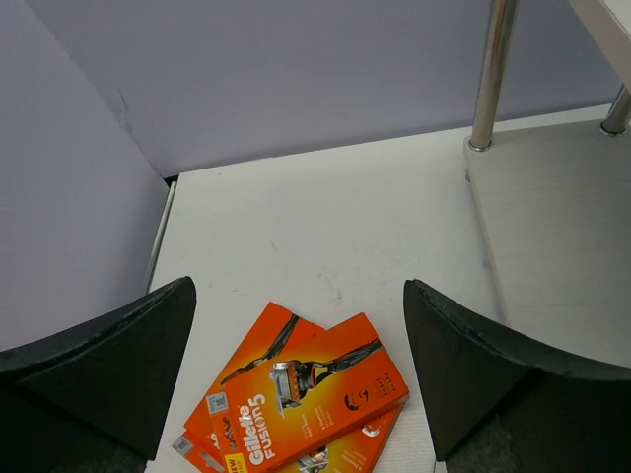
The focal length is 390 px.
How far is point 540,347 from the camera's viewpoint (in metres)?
0.084

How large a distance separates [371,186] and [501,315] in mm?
261

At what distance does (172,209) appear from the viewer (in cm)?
66.4

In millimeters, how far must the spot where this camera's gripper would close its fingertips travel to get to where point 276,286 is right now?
393

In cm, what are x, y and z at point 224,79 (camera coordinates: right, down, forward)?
(-12.9, -23.4, 56.0)

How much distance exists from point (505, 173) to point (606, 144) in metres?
0.127

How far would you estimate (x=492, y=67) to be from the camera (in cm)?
41.5

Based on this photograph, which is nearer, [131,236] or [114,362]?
[114,362]

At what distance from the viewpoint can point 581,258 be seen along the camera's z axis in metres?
0.397

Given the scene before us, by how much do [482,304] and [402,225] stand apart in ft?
0.498

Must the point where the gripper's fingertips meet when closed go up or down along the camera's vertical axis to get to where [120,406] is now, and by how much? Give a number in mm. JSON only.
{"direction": "down", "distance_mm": 23}

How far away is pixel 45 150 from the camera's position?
47.1 centimetres

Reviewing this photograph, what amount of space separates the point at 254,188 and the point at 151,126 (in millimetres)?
194

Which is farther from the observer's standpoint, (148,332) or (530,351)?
(148,332)

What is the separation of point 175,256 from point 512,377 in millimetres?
592

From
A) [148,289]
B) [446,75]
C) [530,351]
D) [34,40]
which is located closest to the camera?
[530,351]

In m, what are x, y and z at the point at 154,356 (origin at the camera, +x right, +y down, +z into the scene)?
(-0.046, 0.034, 0.112)

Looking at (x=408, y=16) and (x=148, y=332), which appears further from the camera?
(x=408, y=16)

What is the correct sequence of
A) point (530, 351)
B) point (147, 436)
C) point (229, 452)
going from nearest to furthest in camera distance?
point (530, 351), point (147, 436), point (229, 452)

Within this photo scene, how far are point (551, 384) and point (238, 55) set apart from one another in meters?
0.564

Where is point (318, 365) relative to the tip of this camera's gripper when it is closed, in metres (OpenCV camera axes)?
(0.011, 0.115, 0.264)

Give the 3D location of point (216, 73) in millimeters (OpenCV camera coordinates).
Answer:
(-139, -239, 551)

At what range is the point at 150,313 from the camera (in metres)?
0.110

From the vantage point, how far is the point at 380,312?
0.483 metres

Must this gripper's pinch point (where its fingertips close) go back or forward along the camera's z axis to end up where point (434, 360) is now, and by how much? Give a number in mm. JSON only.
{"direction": "back", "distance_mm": 34}

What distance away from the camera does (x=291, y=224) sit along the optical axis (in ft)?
1.940

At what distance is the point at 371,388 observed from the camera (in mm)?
388
